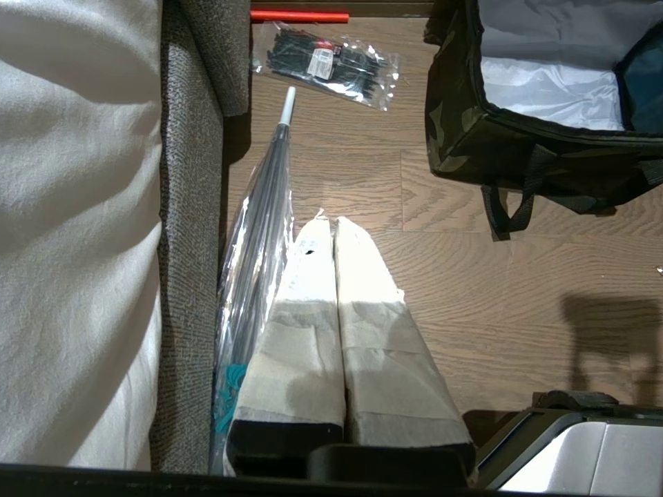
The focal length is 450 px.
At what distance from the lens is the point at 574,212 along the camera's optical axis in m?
0.722

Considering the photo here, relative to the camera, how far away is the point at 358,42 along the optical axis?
75.7 cm

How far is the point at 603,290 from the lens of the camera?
697 millimetres

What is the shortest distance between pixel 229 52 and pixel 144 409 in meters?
0.365

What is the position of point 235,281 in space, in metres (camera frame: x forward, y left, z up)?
(0.611, 0.136, -0.046)

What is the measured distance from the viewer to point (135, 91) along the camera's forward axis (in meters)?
0.287

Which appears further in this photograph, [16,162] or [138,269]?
[138,269]

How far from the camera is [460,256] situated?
0.693 meters

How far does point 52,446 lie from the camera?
18.2 cm

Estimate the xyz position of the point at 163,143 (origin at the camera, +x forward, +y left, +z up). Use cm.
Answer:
(36.2, 14.2, 8.8)

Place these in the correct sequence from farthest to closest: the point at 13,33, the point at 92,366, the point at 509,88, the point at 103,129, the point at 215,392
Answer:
the point at 509,88 → the point at 215,392 → the point at 103,129 → the point at 92,366 → the point at 13,33

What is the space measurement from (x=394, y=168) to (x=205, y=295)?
38.1 cm

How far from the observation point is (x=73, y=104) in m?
0.210

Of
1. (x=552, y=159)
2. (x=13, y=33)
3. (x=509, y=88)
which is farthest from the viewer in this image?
(x=509, y=88)

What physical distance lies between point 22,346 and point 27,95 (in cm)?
10.3

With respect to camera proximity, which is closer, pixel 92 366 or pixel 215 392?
pixel 92 366

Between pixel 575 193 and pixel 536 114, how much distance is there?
14.1 cm

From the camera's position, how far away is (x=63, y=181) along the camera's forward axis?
0.199 m

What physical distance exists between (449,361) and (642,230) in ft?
1.180

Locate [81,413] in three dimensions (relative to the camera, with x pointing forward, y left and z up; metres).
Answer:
(0.207, 0.124, -0.081)

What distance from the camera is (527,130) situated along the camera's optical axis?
1.830 ft

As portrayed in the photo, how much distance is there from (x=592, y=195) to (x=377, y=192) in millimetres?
315

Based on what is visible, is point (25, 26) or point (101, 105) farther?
point (101, 105)
